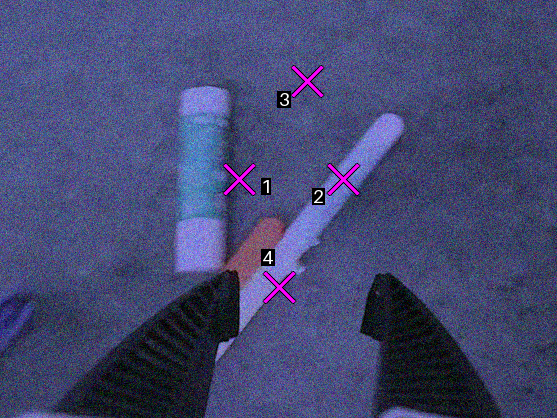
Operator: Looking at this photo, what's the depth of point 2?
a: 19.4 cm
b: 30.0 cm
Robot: a
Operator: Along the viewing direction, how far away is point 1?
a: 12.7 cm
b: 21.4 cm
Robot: b
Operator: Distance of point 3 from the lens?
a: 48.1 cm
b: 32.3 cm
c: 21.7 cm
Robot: c
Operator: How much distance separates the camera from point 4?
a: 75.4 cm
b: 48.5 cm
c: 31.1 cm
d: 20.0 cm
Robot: d
